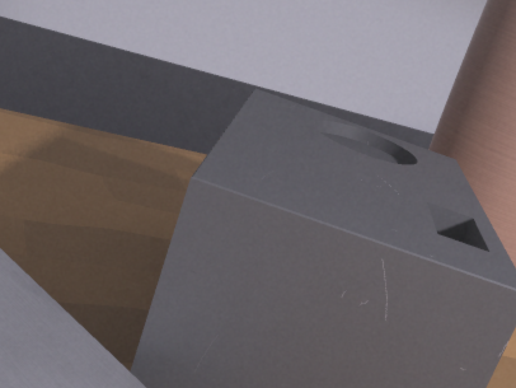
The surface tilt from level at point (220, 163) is 0°.
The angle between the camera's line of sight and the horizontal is 18°.
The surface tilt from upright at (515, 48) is 0°.
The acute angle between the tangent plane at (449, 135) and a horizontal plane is 88°.
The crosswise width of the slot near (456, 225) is 18 mm.
